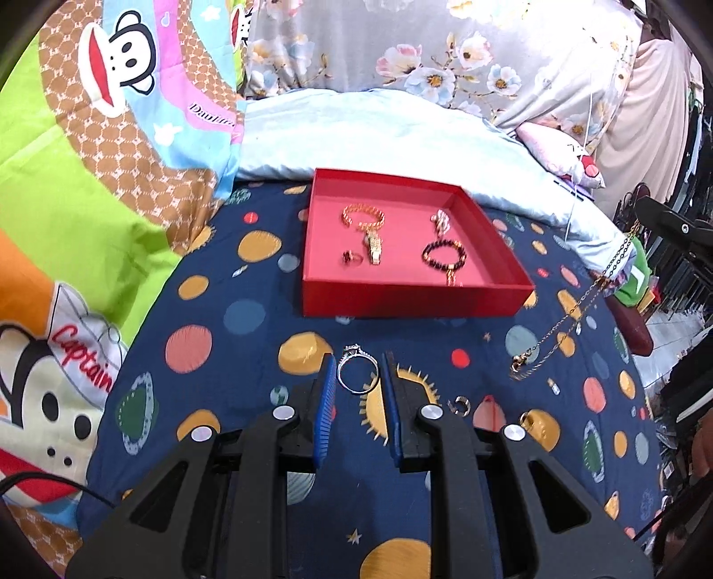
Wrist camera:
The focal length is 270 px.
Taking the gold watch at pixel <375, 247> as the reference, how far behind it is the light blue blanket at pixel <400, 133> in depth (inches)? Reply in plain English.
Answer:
The light blue blanket at pixel <400, 133> is more remote from the camera than the gold watch at pixel <375, 247> by 12.5 inches.
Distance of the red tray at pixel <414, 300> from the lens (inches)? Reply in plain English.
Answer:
The camera is separated from the red tray at pixel <414, 300> by 9.7 inches.
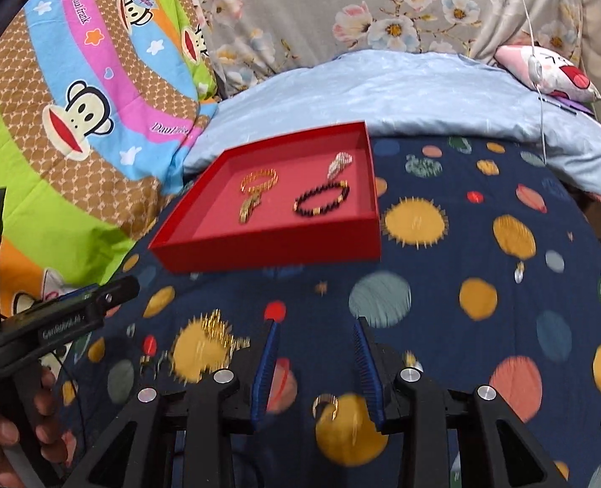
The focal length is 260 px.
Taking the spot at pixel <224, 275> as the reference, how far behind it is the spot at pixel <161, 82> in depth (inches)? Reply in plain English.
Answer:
The spot at pixel <161, 82> is more remote from the camera than the spot at pixel <224, 275> by 13.7 inches.
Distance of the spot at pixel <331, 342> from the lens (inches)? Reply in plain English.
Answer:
The camera is separated from the spot at pixel <331, 342> by 7.1 inches.
